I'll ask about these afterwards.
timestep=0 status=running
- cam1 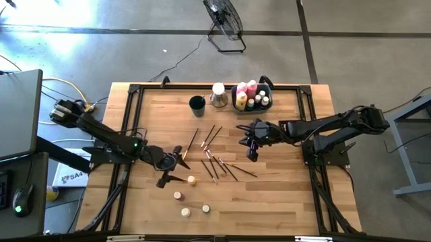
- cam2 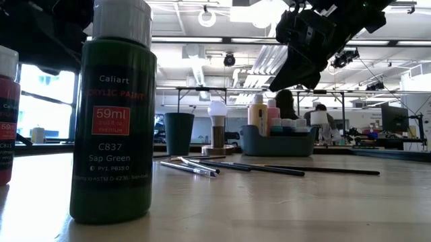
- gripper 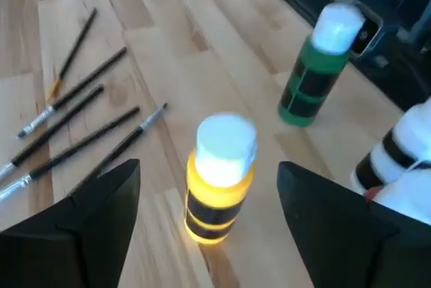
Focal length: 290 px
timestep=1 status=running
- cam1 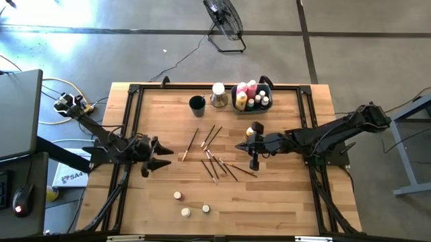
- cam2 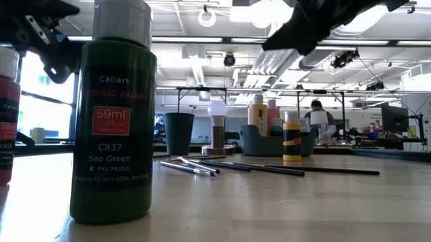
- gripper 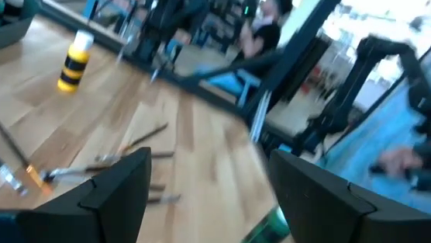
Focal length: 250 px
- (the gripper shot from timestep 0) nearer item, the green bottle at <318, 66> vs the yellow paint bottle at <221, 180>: The yellow paint bottle
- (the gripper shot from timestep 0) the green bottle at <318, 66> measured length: 101 millimeters
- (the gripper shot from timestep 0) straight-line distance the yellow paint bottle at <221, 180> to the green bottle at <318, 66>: 130 millimeters
